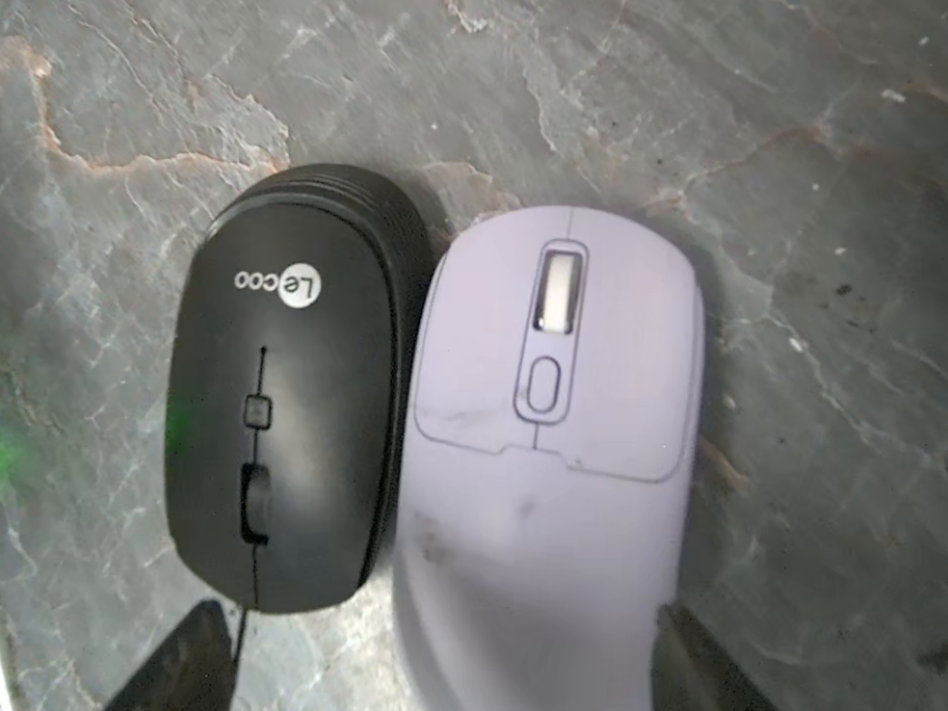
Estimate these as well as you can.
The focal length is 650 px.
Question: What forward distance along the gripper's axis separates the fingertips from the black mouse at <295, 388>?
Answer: The black mouse at <295, 388>: 5.0 cm.

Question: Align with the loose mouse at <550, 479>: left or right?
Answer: My answer: right.

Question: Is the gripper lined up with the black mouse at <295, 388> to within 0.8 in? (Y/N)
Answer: N

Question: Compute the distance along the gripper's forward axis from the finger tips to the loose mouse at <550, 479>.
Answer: Looks like 2.6 cm.

